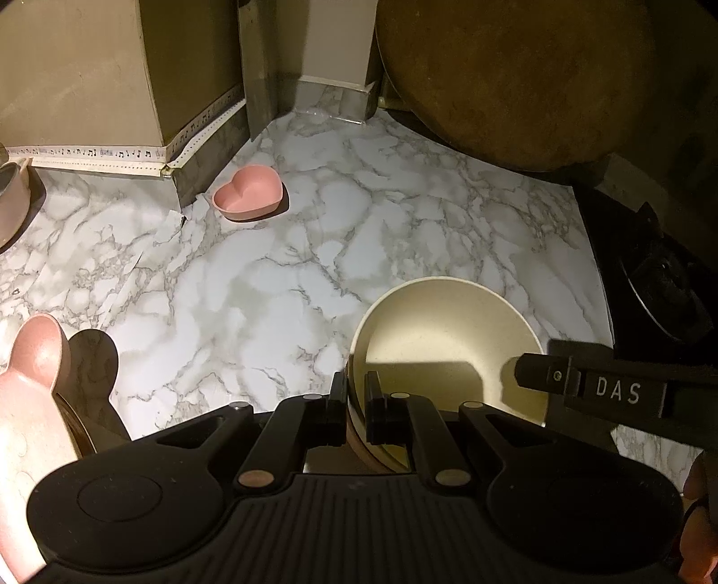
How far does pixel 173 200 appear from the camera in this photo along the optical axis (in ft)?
0.967

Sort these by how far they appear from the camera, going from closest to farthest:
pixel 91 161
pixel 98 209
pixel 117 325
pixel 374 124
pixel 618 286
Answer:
1. pixel 117 325
2. pixel 91 161
3. pixel 98 209
4. pixel 618 286
5. pixel 374 124

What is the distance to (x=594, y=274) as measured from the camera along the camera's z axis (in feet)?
1.161

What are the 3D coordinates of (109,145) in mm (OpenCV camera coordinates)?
(-264, -164, 261)

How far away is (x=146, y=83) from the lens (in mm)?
198

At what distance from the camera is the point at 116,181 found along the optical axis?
282 millimetres

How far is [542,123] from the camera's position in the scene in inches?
13.88

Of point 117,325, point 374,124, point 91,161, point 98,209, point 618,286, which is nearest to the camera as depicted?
point 117,325

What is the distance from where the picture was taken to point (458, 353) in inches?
8.00

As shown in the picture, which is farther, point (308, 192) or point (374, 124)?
point (374, 124)

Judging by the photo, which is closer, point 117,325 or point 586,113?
point 117,325

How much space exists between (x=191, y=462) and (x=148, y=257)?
0.286 meters

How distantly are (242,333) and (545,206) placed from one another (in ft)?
1.376

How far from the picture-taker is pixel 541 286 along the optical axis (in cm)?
32.6

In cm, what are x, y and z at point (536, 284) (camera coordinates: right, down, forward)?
(19.6, -1.6, 32.7)

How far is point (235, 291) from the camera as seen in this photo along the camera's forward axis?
0.275 metres

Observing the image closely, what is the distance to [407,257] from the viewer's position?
12.57 inches

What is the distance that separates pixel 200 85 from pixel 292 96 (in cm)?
18.4

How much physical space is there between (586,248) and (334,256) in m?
0.345

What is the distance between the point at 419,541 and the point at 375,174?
38.5cm

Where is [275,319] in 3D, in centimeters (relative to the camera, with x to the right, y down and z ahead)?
(-6.5, 1.6, 26.7)

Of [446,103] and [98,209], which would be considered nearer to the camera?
[98,209]

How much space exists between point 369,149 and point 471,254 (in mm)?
195
